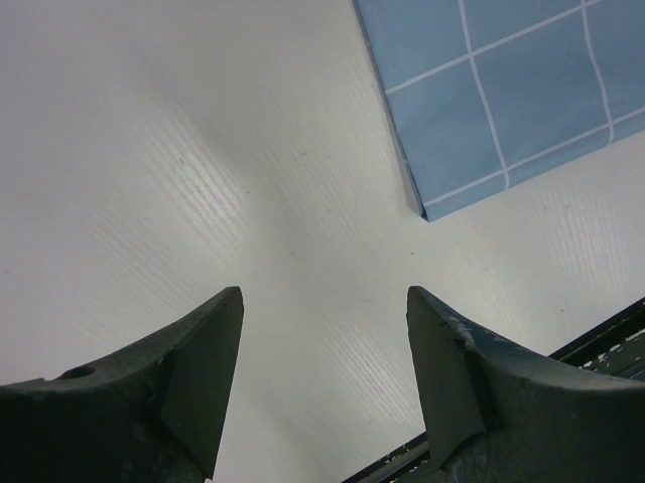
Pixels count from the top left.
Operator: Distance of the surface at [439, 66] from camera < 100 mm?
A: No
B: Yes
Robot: A: No
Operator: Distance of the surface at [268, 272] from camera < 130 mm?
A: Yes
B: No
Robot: B: No
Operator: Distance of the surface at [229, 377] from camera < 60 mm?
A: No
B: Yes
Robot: A: No
